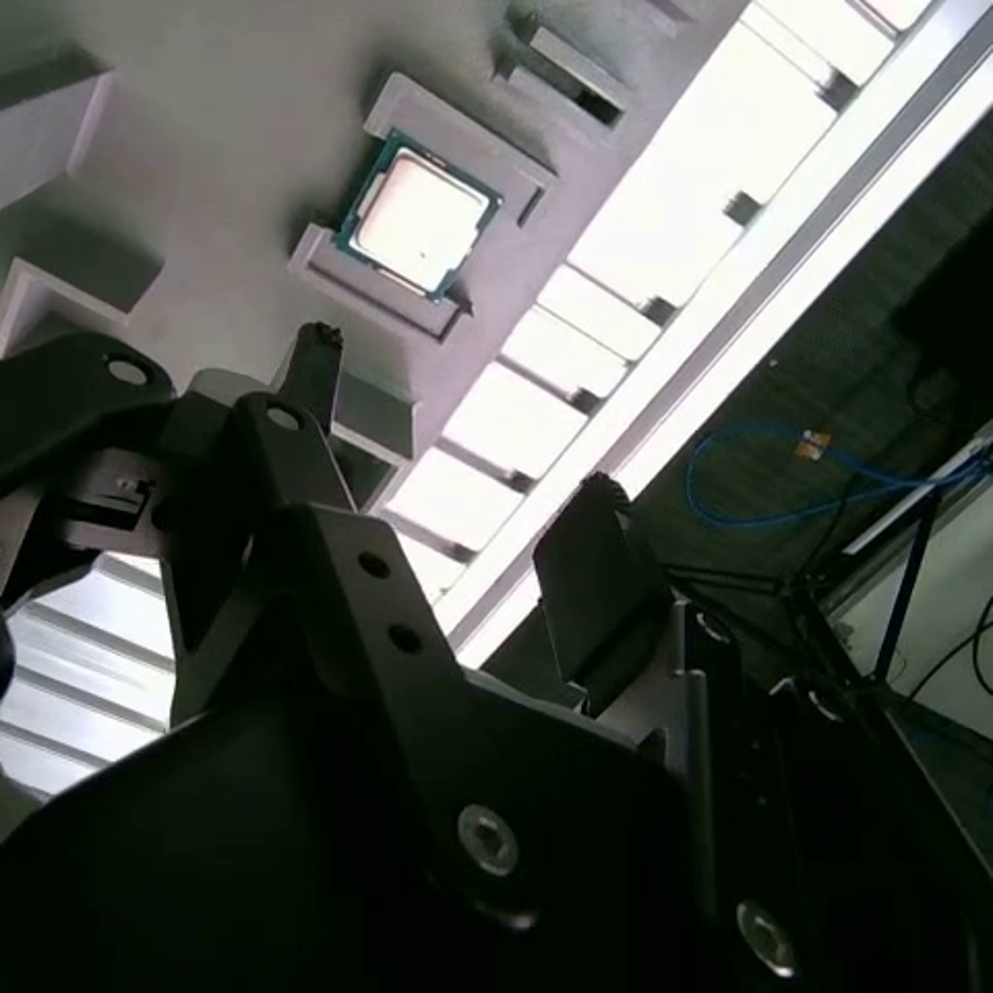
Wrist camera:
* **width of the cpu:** 3.6 cm.
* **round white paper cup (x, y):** Round white paper cup not visible.
